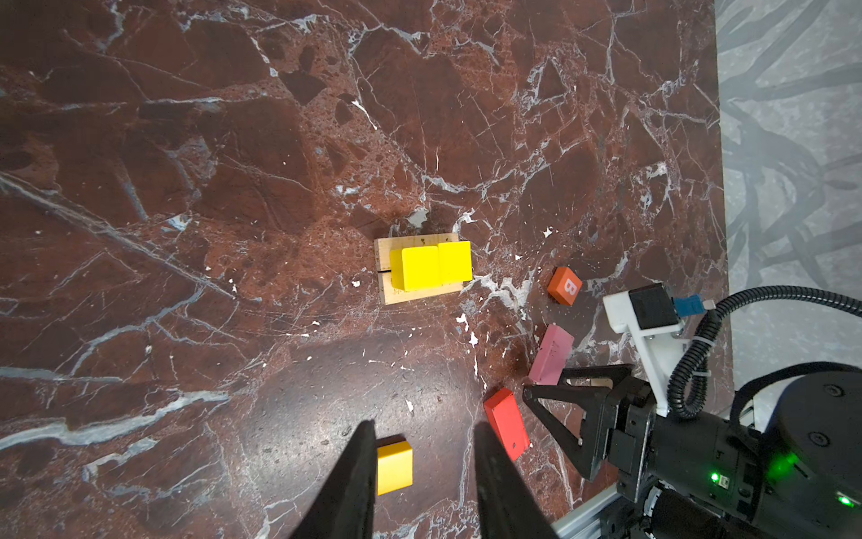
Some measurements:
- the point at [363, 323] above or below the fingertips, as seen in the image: above
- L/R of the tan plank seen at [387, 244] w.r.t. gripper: left
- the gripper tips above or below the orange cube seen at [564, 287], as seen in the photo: below
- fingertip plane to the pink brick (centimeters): 19.5
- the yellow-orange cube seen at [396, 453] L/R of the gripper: left
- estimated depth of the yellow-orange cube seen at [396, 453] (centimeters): 25.3
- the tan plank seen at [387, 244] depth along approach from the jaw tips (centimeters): 16.9
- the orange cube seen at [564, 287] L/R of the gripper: right
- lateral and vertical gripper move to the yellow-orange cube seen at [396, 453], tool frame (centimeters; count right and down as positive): (-2.5, 15.5)
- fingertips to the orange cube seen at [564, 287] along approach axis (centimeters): 22.5
